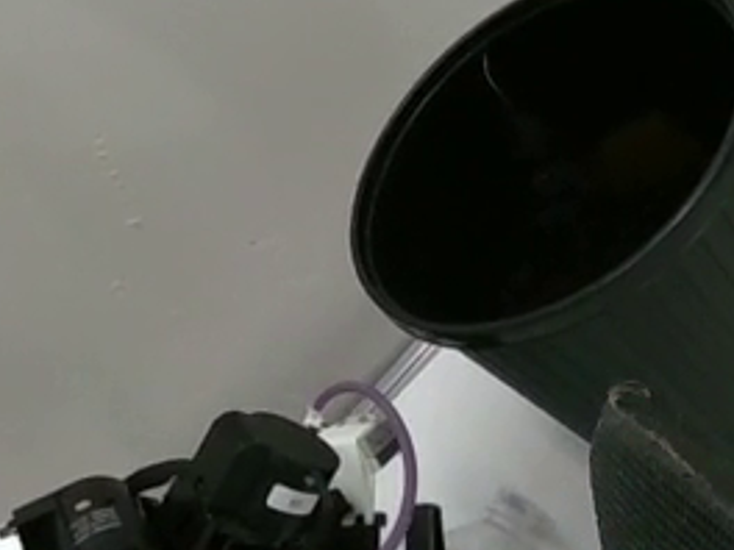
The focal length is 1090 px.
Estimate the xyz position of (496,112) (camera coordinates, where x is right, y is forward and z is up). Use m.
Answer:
(0.079, 0.681, 0.101)

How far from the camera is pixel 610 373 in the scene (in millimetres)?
544

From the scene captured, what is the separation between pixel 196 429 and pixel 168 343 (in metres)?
0.099

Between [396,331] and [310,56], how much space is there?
0.966ft

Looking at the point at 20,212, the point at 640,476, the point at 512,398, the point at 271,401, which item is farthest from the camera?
the point at 271,401

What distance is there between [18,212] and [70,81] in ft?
0.347

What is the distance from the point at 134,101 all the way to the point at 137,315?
0.183 metres

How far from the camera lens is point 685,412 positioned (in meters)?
0.580

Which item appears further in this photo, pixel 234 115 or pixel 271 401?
pixel 271 401

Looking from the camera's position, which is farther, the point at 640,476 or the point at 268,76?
the point at 268,76

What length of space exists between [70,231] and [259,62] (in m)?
0.193

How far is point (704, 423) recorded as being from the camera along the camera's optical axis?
0.593 metres

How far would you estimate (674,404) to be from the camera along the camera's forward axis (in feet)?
1.878

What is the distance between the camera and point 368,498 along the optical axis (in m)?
0.650

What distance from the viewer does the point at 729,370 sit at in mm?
561

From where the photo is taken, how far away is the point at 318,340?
98.2cm

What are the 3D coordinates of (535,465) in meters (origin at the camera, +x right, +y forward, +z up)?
(0.122, 0.803, -0.139)

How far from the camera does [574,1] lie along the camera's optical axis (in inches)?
24.81

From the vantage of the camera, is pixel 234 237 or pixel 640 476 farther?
pixel 234 237

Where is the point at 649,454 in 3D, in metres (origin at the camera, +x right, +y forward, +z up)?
(0.032, 0.125, -0.020)

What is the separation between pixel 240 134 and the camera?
33.40 inches

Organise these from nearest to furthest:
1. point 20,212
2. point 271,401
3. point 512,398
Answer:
point 20,212 → point 512,398 → point 271,401

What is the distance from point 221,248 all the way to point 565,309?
1.469ft
